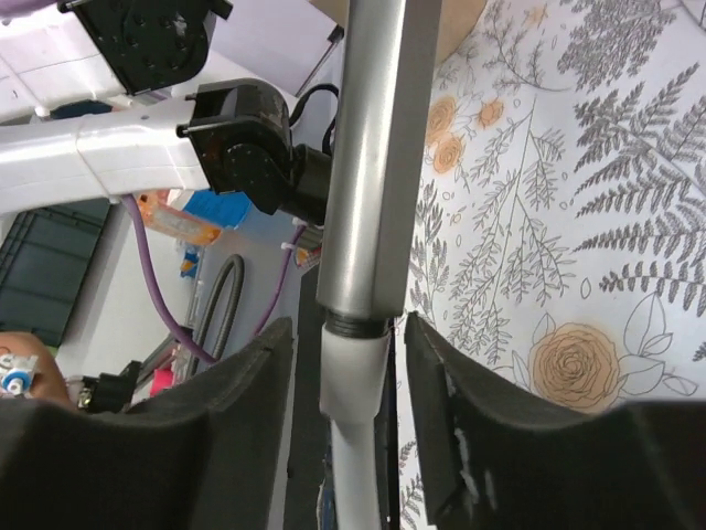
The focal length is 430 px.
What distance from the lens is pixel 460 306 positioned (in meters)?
0.25

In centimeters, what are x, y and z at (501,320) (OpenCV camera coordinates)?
(7.7, 2.6, 22.4)

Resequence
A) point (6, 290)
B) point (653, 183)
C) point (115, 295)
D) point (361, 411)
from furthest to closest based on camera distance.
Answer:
point (115, 295), point (6, 290), point (653, 183), point (361, 411)

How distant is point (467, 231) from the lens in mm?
265

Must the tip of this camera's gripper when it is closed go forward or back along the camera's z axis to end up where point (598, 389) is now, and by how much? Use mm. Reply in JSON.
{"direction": "forward", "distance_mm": 25}

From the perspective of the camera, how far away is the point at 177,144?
1.019ft

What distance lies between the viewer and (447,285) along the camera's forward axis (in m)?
0.27

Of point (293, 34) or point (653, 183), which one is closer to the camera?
point (653, 183)

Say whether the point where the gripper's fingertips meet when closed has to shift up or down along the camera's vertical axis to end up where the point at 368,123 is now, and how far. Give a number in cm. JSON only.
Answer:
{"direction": "up", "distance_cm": 6.0}

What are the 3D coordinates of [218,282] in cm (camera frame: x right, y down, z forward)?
(-20.9, 1.9, 67.2)

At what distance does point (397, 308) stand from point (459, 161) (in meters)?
0.20

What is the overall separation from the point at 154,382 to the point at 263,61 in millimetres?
589

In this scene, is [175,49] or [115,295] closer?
[175,49]

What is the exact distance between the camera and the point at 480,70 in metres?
0.31

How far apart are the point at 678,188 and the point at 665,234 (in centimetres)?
2.0

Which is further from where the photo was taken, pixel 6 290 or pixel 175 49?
pixel 6 290

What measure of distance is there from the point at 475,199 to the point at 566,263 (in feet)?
0.26

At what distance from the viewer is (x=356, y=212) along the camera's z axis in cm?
12.4

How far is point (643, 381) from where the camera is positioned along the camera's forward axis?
0.16m

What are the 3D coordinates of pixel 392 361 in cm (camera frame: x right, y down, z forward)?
(2.5, 6.0, 28.5)

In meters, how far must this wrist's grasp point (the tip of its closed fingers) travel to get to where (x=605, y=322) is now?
0.11

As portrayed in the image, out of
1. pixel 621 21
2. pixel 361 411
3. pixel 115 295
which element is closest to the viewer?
pixel 361 411

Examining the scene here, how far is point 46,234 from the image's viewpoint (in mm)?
1862

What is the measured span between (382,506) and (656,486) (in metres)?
0.24

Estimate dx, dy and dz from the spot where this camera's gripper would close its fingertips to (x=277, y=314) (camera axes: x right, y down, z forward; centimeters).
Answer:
(-8.0, 2.8, 31.7)

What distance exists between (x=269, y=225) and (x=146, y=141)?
10.79 inches

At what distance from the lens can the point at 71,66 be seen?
261 millimetres
